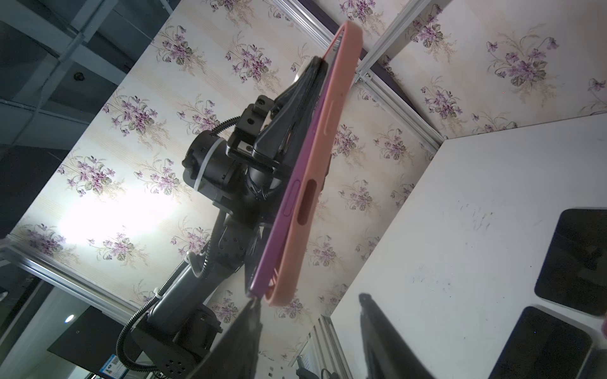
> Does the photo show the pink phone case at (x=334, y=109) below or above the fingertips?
above
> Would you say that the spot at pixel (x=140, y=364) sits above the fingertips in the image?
no
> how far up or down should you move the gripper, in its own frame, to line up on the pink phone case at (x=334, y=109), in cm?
7.3 up
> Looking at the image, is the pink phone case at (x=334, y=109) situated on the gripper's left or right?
right
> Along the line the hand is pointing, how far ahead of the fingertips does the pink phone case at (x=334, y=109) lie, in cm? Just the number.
4.7
